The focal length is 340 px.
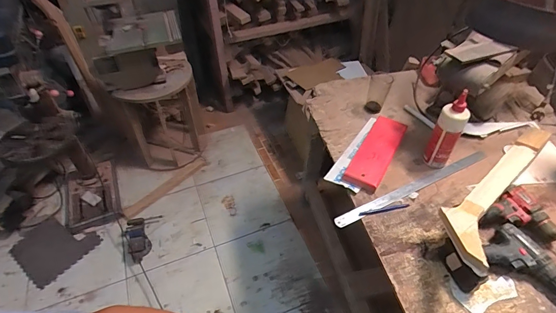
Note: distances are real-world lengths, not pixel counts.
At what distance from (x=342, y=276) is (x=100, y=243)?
1.107 meters

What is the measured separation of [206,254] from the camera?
60.42 inches

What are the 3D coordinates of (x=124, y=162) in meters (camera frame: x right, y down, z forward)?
(-0.855, 0.035, 1.873)

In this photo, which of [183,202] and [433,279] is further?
[183,202]

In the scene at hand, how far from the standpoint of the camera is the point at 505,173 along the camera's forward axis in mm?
876

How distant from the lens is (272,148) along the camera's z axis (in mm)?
2001

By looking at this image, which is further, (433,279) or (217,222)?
(217,222)

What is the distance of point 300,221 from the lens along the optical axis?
5.202 ft

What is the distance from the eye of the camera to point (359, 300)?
3.889 ft

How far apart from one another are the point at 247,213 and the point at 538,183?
1.180 metres

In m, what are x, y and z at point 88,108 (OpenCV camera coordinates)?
(-1.135, -0.285, 2.014)

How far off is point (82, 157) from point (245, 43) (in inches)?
41.52

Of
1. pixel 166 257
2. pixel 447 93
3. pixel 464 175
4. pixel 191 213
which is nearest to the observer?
pixel 464 175

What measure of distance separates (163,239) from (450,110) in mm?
1306

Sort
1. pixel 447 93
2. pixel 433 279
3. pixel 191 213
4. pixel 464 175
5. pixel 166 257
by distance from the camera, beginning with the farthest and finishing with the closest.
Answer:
pixel 191 213 → pixel 166 257 → pixel 447 93 → pixel 464 175 → pixel 433 279

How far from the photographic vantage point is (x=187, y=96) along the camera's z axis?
174.2cm

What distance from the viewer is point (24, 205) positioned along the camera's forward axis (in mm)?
1614

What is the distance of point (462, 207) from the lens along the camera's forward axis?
75.9 centimetres

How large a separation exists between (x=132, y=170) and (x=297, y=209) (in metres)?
0.938

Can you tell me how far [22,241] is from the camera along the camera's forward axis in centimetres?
153.9

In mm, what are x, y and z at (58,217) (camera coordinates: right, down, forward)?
(-1060, 295, 1619)

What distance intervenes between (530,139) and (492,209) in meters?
0.334

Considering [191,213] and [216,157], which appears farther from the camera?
[216,157]
